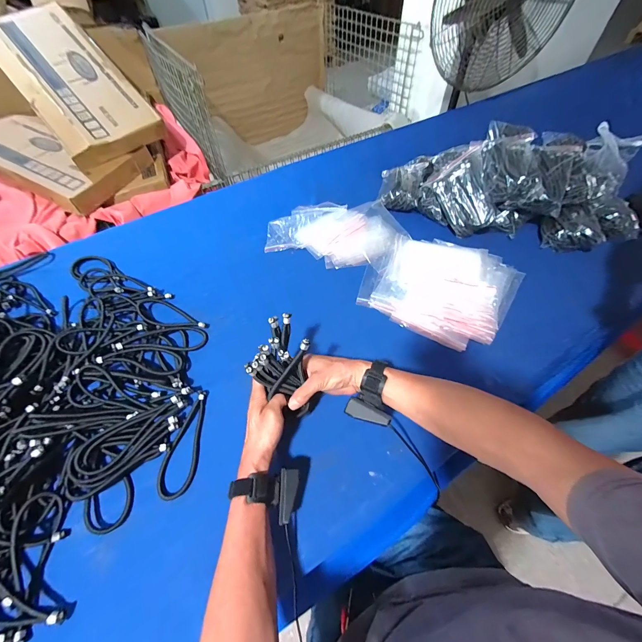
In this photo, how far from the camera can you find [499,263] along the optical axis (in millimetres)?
724

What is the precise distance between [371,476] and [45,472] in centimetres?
54.6

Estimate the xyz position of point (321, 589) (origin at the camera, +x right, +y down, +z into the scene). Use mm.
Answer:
(0, 459, 490)

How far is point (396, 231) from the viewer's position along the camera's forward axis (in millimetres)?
783

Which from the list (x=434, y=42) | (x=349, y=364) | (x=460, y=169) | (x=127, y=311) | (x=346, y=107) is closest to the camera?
(x=349, y=364)

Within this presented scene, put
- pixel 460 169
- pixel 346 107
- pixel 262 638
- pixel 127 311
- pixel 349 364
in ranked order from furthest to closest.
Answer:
pixel 346 107
pixel 460 169
pixel 127 311
pixel 349 364
pixel 262 638

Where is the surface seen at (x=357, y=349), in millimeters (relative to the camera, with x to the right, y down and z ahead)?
(78, 63, 623)

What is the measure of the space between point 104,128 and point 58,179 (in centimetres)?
30.5

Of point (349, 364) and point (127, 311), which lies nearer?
point (349, 364)

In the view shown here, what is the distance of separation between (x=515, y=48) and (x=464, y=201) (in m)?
1.028

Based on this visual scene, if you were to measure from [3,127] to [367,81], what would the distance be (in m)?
2.216

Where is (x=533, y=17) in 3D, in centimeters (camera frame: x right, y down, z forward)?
(85.3, -122.1, 117.2)

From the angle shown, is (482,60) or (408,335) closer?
(408,335)

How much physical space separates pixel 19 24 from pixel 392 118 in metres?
2.074

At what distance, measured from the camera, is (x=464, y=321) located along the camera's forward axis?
0.608 m

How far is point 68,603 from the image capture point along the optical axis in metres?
0.391

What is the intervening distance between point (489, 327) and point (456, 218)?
1.127 feet

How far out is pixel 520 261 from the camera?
0.799m

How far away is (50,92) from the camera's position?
133.0 centimetres

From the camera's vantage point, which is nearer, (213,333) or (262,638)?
(262,638)

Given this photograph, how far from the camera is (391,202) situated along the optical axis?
2.804 feet

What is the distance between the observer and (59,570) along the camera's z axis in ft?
1.375

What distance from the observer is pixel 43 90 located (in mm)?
1335
